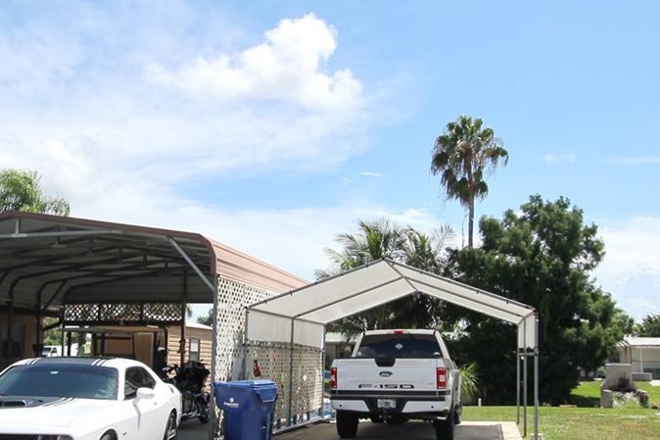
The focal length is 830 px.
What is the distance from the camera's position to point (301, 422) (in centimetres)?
1697

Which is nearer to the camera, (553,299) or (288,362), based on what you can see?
(288,362)

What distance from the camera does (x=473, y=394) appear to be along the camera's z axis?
28616 mm

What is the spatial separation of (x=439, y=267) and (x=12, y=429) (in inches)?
1033

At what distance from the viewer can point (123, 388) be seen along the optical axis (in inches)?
349

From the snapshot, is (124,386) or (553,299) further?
(553,299)

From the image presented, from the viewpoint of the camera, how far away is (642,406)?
28195 millimetres

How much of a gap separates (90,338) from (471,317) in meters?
15.9

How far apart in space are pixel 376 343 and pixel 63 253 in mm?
6389

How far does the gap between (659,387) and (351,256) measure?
89.9ft

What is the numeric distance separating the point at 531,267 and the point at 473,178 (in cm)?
431

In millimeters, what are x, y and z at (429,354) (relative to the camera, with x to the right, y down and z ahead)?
(1691, 2353, 14334)

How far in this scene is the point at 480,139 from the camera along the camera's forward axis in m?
34.6

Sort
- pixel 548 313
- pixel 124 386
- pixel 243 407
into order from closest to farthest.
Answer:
1. pixel 124 386
2. pixel 243 407
3. pixel 548 313

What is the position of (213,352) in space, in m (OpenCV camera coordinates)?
(-1.71, 1.95, 11.84)

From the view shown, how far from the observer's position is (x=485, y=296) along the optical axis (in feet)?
44.8

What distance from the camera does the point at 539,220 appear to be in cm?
3483

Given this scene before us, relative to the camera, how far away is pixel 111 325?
831 inches

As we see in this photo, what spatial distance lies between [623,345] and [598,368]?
13913 mm

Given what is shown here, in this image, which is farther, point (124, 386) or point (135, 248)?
point (135, 248)

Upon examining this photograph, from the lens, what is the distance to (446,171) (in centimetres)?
3508

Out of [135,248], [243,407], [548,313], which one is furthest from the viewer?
[548,313]

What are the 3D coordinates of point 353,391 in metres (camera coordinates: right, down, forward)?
(0.36, 2.88, 13.66)
